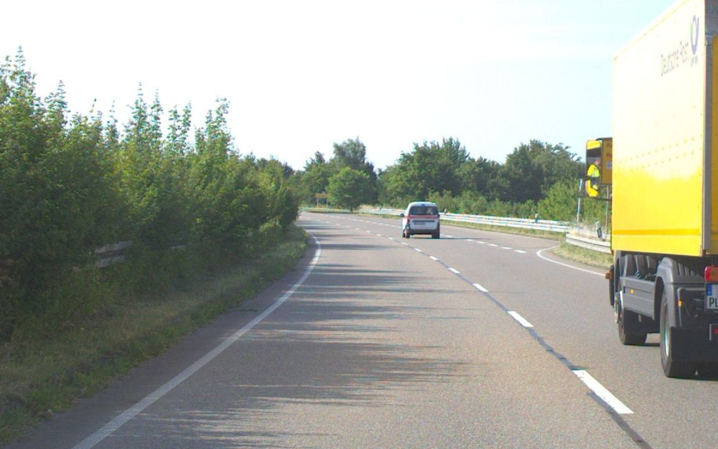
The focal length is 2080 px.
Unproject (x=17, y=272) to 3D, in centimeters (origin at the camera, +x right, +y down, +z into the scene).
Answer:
(-327, 46, 2000)

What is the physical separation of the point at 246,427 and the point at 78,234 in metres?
5.19

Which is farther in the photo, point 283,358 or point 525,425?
point 283,358

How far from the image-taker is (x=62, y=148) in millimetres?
20173

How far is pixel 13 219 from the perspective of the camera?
55.3 feet

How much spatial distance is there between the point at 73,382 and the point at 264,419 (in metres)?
1.81

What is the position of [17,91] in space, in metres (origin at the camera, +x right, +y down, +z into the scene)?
(-3.60, -1.39, 22.05)

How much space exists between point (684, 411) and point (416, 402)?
214cm

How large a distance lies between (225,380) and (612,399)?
3.66 m

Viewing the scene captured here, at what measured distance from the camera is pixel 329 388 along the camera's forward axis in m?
17.9

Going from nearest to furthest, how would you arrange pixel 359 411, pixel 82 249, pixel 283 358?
pixel 359 411
pixel 82 249
pixel 283 358

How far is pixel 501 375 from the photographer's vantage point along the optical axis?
19.2m

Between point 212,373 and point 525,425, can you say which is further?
point 212,373

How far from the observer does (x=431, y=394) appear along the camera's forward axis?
56.9 feet

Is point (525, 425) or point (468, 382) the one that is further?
point (468, 382)

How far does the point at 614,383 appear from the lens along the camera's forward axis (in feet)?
60.5

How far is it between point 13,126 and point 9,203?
319cm

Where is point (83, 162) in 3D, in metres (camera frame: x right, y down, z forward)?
(-2.60, -0.58, 19.63)

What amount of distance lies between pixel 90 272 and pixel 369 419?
738cm

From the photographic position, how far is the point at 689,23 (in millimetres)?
18536

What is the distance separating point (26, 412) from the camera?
45.9ft

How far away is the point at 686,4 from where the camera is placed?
15.3m

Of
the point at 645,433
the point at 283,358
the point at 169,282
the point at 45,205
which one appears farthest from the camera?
the point at 169,282
